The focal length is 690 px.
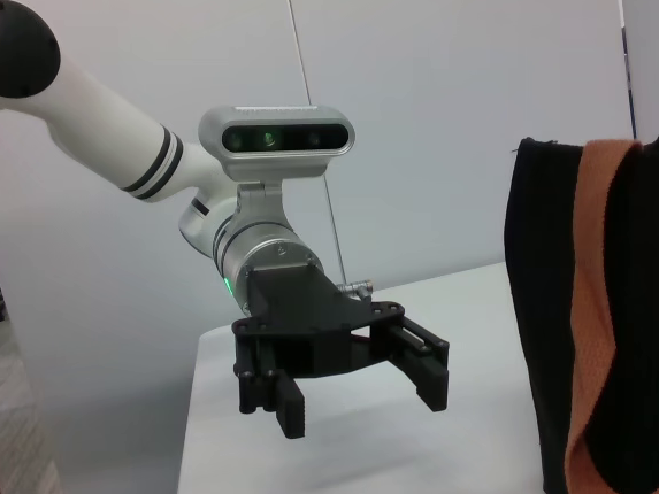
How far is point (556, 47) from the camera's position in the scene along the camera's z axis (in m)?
0.859

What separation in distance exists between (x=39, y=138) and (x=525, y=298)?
24.89 inches

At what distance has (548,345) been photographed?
1.111ft

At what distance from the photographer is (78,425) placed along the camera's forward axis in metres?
0.863

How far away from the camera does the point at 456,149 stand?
0.867 meters

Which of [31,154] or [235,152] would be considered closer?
[235,152]

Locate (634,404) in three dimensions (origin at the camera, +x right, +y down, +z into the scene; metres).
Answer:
(0.128, 0.066, 0.291)

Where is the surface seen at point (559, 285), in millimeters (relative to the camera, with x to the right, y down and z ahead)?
(107, 18, 323)

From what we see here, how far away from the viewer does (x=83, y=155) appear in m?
0.525

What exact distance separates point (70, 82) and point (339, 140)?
19.0cm

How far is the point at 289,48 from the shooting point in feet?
2.650

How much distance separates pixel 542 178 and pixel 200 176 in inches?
13.09

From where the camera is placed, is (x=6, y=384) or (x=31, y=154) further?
(x=6, y=384)

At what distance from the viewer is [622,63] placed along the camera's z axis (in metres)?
0.877

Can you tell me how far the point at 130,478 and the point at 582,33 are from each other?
788mm

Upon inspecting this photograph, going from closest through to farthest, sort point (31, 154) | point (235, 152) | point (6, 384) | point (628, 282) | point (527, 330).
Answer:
point (628, 282) < point (527, 330) < point (235, 152) < point (31, 154) < point (6, 384)

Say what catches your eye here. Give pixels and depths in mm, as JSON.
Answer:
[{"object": "bag", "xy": [546, 318], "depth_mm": 336}]

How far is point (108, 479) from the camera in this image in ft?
2.885
